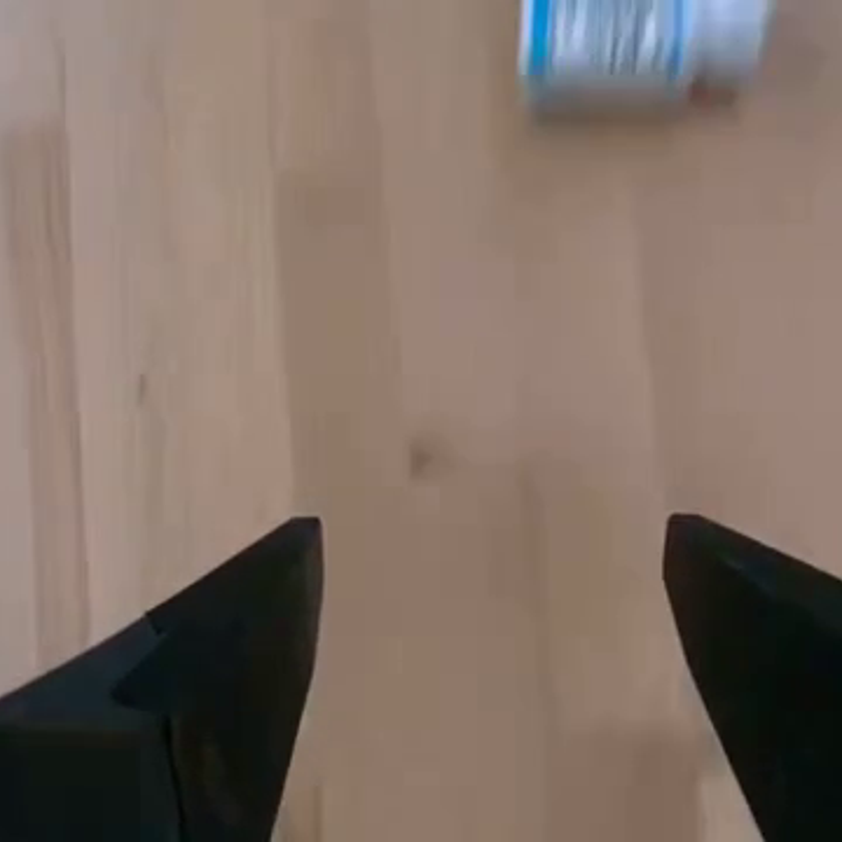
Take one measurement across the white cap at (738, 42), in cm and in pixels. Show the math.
Real span: about 2.2 cm
Edges: (698, 42), (763, 42)
Span in the image = 763 - 698 = 65 px
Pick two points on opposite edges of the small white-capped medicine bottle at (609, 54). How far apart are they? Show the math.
Real span: about 8.1 cm
Edges: (520, 54), (758, 54)
Span in the image = 758 - 520 = 238 px
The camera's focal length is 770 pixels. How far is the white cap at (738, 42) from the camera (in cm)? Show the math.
Distance from the camera = focal length * real span / span in the image = 770 * 2.2 / 65 = 26.1 cm
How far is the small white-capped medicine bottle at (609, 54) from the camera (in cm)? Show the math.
Distance from the camera = focal length * real span / span in the image = 770 * 8.1 / 238 = 26.2 cm
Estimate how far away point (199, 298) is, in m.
0.32
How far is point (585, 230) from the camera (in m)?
0.29
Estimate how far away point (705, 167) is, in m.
0.29
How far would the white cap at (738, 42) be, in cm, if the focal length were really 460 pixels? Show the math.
Distance from the camera = focal length * real span / span in the image = 460 * 2.2 / 65 = 15.6 cm
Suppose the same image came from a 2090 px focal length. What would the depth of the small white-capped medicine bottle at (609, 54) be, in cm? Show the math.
Distance from the camera = focal length * real span / span in the image = 2090 * 8.1 / 238 = 71.1 cm
